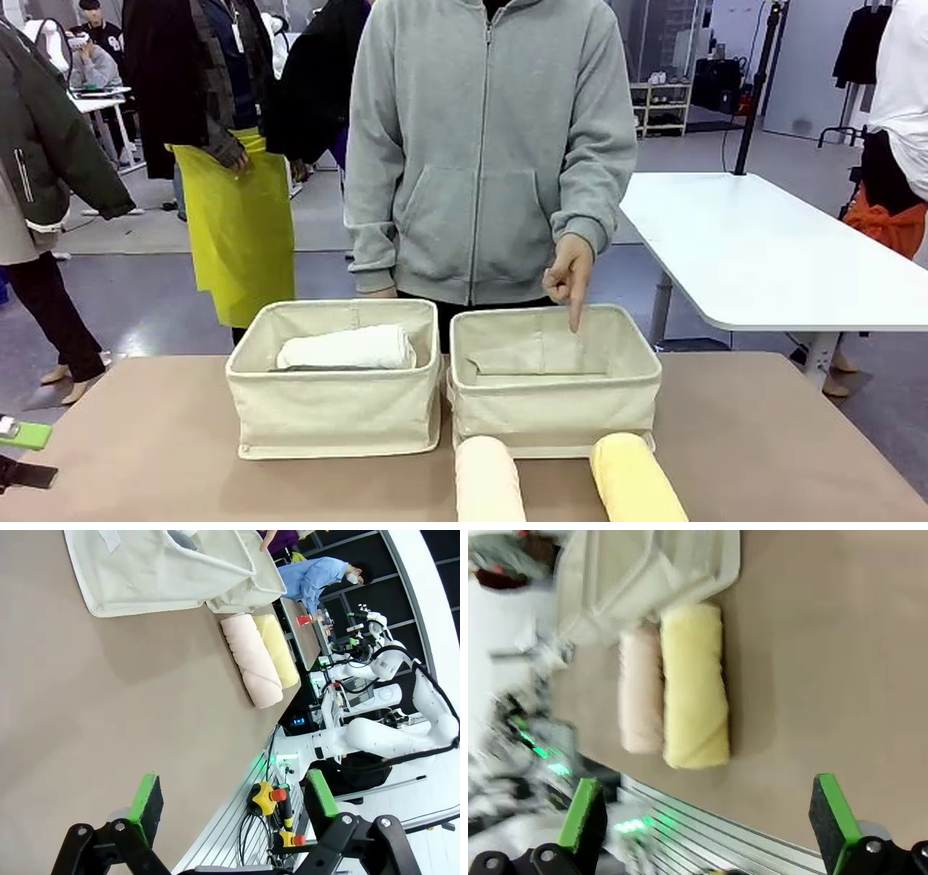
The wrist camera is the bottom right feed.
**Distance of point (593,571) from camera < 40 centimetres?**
No

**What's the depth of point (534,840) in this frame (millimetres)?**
853 millimetres

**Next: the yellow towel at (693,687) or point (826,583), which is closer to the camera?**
Point (826,583)

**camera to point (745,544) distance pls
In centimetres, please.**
45.2 centimetres

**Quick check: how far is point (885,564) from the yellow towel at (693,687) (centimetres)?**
26.3 centimetres

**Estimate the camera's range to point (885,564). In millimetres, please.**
285 millimetres

